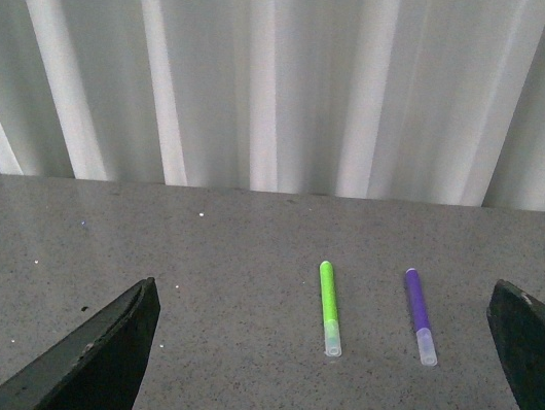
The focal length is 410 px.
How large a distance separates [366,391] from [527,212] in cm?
47.1

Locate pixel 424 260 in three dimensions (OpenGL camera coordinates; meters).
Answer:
(0.204, -0.074, -0.546)

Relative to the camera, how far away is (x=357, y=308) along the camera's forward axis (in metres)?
0.466

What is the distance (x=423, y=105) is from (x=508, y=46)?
13.5 centimetres

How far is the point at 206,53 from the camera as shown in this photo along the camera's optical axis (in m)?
0.607

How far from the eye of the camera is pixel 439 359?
40.9 centimetres

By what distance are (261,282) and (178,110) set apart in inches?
11.52

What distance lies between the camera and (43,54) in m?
0.594

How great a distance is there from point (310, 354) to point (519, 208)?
0.492 metres

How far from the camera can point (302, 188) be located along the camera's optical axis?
0.700m

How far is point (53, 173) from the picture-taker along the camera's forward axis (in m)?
0.752

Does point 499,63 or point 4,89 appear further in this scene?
point 4,89

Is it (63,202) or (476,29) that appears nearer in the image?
(476,29)

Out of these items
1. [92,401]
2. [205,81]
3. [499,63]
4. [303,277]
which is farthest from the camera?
[205,81]

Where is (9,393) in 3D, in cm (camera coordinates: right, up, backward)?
(-4.0, -2.9, -6.3)

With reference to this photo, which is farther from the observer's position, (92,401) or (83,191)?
(83,191)

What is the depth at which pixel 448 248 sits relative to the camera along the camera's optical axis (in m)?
0.568

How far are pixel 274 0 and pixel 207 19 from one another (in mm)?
108

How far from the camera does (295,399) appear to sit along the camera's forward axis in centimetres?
36.7

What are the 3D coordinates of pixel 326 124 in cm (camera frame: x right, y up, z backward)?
(8.7, 12.9, -65.9)

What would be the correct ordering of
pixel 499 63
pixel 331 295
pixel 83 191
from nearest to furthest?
pixel 331 295 < pixel 499 63 < pixel 83 191

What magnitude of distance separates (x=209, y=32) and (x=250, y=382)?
0.471m

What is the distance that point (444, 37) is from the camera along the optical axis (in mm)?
571
